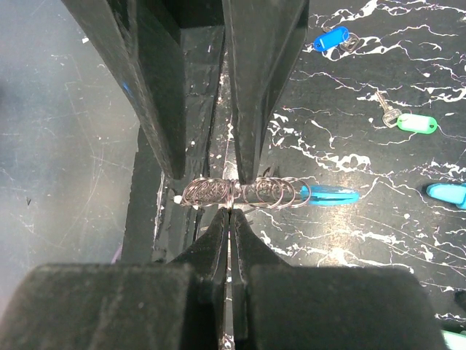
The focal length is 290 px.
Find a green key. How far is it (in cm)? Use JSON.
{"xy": [415, 123], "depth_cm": 37.1}
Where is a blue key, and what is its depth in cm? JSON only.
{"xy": [338, 36], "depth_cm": 39.8}
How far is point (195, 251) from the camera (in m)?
0.089
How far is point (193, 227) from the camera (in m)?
0.444
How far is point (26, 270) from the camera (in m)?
0.507
